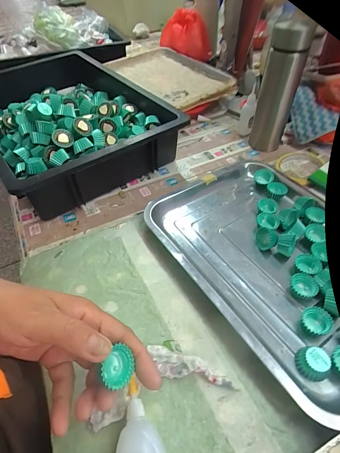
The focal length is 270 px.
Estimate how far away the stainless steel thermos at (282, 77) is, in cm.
48.0
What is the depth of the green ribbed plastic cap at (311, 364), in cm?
27.2
